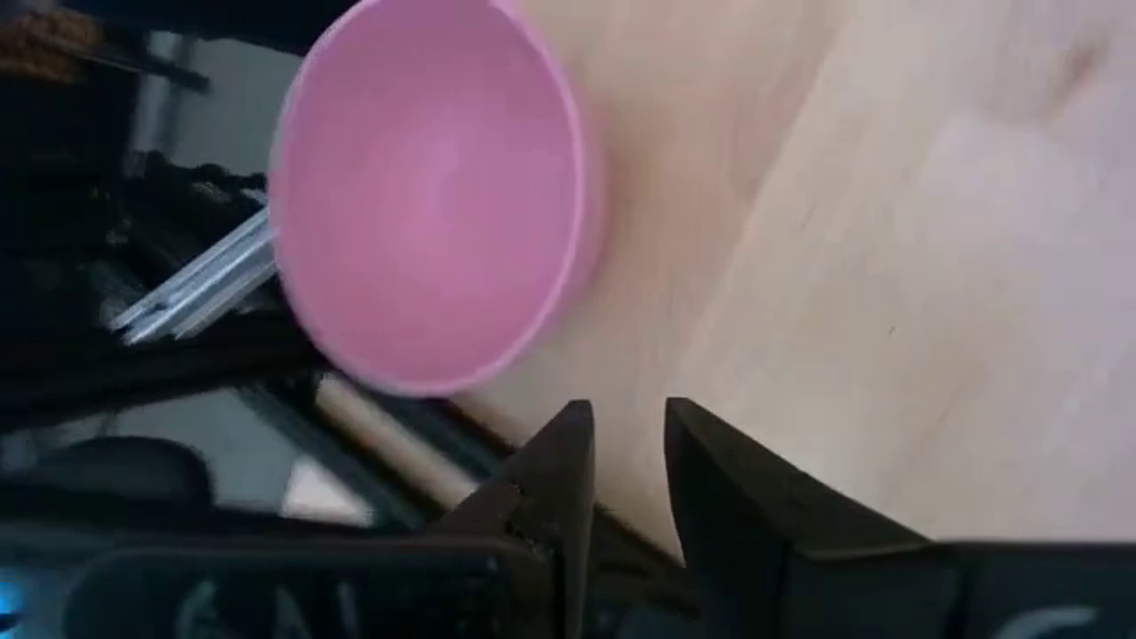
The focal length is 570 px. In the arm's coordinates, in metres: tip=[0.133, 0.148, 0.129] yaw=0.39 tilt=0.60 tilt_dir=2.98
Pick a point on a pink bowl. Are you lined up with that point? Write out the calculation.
Pink bowl: at (435, 187)
Going straight down, the gripper lands at: (769, 354)
Offset right in the picture ≈ -0.147 m
Offset up in the picture ≈ 0.072 m
Picture right, in the arm's axes = (cos(yaw), sin(yaw)) = (cos(0.39), sin(0.39)) = (0.925, 0.380)
Picture up, in the arm's axes = (-sin(yaw), cos(yaw)) = (-0.380, 0.925)
Move = offset right * picture right + offset up * picture up = -0.147 * (0.925, 0.380) + 0.072 * (-0.380, 0.925) = (-0.163, 0.011) m
New position = tip + move = (0.133, 0.148) + (-0.163, 0.011) = (-0.030, 0.159) m
Length of the move = sqrt((-0.163)^2 + 0.011^2) = 0.163 m
Lined up (within 0.02 m)? 0.163 >= 0.02, so no
